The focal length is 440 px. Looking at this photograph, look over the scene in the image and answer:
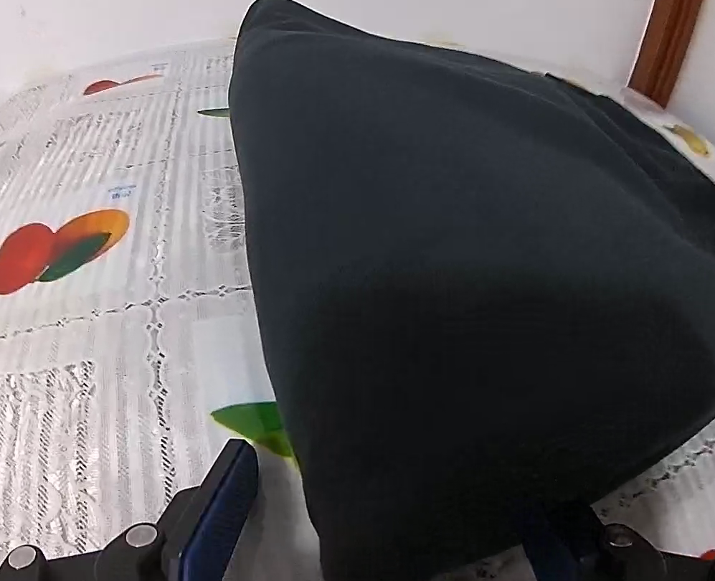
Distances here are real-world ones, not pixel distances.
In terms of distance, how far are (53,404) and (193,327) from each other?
0.060 meters

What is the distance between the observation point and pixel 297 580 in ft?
0.311

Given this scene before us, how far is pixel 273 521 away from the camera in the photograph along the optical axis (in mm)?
106

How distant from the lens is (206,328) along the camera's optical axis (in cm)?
15.2

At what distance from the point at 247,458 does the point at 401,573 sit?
49 mm

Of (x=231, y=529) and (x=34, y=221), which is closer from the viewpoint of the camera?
(x=231, y=529)

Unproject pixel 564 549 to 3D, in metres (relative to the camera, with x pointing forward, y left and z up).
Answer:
(0.067, -0.040, -0.049)

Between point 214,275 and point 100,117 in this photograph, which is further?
point 100,117

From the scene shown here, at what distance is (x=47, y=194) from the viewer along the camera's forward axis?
0.210 m

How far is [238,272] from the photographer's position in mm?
173

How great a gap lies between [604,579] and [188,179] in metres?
0.241

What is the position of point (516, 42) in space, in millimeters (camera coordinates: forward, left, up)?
(504, -210, 343)

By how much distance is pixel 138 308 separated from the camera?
0.156m

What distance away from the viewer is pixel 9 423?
4.51 inches

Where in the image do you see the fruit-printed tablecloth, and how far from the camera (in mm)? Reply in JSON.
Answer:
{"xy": [26, 410], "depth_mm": 119}

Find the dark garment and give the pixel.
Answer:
(457, 281)

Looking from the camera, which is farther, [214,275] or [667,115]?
[667,115]

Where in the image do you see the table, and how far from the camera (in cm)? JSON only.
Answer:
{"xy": [48, 353], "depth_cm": 13.7}

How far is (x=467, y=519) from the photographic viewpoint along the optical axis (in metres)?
0.094

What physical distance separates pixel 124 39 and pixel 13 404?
434 millimetres
